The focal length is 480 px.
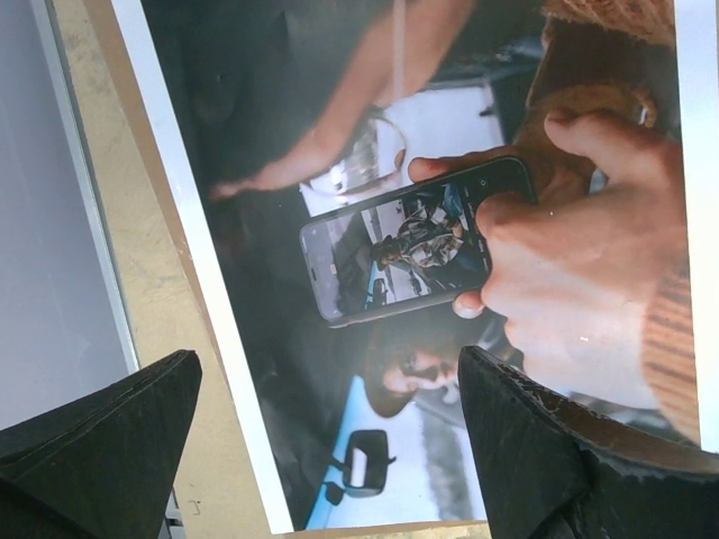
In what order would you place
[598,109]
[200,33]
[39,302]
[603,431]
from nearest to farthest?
[603,431] → [598,109] → [200,33] → [39,302]

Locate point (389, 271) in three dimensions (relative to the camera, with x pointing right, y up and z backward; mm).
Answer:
(18, -1, -288)

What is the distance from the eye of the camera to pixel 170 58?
27.8cm

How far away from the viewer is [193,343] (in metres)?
0.332

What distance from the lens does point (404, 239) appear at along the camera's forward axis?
0.281 meters

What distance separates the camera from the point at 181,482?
0.368 metres

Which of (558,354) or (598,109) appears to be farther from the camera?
(558,354)

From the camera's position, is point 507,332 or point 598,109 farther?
point 507,332

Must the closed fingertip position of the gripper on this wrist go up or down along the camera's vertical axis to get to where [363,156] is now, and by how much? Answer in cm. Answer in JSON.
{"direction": "up", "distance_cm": 9.0}

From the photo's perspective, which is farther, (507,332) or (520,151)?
(507,332)

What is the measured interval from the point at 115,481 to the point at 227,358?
0.236 meters

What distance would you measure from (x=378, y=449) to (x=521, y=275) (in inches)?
5.84

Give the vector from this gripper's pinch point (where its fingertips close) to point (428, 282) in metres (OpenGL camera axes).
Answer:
(0.050, 0.019, -0.137)

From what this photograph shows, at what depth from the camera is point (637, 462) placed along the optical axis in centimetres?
6.1

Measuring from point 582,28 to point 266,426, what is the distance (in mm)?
300

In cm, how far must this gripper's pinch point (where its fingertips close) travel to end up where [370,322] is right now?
15.1

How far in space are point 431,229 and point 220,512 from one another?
10.76 inches

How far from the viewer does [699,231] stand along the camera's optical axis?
249mm

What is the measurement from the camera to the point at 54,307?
0.342 m

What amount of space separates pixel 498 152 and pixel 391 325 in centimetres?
11.7

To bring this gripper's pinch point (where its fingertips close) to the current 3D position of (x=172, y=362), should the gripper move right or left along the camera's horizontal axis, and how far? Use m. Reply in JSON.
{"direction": "left", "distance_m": 0.039}

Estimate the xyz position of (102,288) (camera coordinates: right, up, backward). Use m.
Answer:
(-0.200, -0.014, -0.372)

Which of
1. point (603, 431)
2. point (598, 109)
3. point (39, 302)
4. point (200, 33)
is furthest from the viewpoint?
point (39, 302)

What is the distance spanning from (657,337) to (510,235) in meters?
0.100

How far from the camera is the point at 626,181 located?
0.251 meters

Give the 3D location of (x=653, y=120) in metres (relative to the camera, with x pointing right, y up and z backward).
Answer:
(0.146, 0.074, -0.241)

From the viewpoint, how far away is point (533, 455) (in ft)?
0.292
